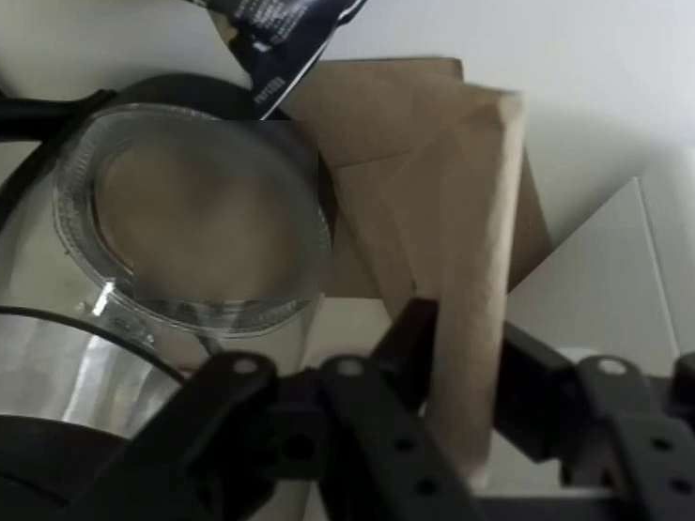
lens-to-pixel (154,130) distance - 32.6 cm.
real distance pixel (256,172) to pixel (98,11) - 11.5 cm.
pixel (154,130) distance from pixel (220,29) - 7.9 cm.
